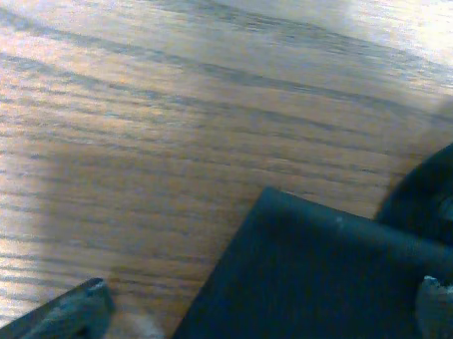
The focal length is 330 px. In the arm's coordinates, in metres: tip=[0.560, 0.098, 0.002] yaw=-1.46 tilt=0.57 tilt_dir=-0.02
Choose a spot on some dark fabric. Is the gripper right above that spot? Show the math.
Dark fabric: at (342, 290)
Spot straight below the gripper: (259, 286)
Offset right in the image ≈ 0.028 m
Offset up in the image ≈ -0.001 m
Image right, in the arm's axes = (cos(yaw), sin(yaw)) = (cos(-1.46), sin(-1.46)) = (0.111, -0.994)
Image up, in the arm's axes = (-sin(yaw), cos(yaw)) = (0.994, 0.111)
Move = offset right × image right + offset up × image up = 0.028 × (0.111, -0.994) + (-0.001) × (0.994, 0.111) = (0.002, -0.028) m
Target = tip + move = (0.560, 0.098) + (0.002, -0.028) = (0.562, 0.070) m
Length of the move = √(0.002² + (-0.028)²) = 0.028 m
Lined up (within 0.02 m)? 0.028 ≥ 0.02, so no
